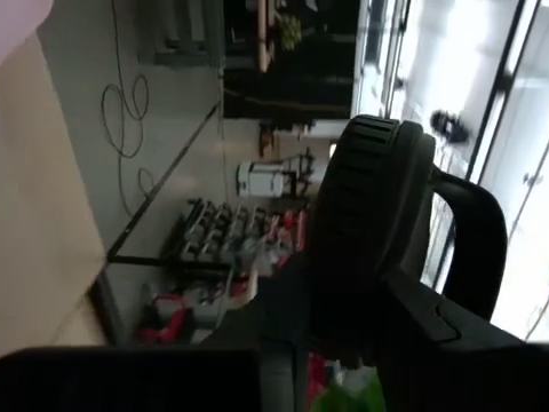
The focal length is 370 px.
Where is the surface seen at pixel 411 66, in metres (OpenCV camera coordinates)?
(1.679, -1.707, 4.424)

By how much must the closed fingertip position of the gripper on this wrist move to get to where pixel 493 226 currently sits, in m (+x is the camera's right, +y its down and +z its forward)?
(0.061, -0.013, 0.020)

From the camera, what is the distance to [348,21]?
13.252 feet

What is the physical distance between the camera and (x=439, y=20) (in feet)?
12.499

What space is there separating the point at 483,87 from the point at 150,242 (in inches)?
125.69

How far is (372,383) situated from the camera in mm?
340

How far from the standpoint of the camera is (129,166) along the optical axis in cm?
247.2

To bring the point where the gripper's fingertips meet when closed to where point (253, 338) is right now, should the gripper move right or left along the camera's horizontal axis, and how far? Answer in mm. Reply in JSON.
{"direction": "left", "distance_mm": 22}

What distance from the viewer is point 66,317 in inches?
13.36

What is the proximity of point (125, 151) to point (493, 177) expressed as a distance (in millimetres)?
3131

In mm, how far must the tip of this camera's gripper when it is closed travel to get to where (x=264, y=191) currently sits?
5340

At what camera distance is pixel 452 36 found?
11.915 ft

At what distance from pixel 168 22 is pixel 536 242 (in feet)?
10.920

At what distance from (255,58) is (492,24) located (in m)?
2.079

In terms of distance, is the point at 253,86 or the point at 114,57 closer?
the point at 114,57

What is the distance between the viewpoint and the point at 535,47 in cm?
264.4

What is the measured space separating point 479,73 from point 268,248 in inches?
99.18

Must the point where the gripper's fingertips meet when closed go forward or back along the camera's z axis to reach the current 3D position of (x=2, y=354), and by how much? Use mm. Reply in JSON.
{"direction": "forward", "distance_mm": 163}

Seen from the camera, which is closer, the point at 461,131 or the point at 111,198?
the point at 111,198

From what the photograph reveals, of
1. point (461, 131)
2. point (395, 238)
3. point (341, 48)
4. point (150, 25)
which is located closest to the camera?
point (395, 238)

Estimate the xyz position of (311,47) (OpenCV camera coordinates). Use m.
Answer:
(0.427, -1.798, 4.183)

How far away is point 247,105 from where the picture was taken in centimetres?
458.9

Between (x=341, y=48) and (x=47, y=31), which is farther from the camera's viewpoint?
(x=341, y=48)

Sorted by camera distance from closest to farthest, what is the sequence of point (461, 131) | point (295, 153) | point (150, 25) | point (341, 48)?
point (150, 25) < point (461, 131) < point (341, 48) < point (295, 153)

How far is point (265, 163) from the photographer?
17.143 ft

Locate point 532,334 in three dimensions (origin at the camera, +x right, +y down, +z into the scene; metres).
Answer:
(2.139, 1.069, 2.879)

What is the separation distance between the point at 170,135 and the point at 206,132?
3.222 ft
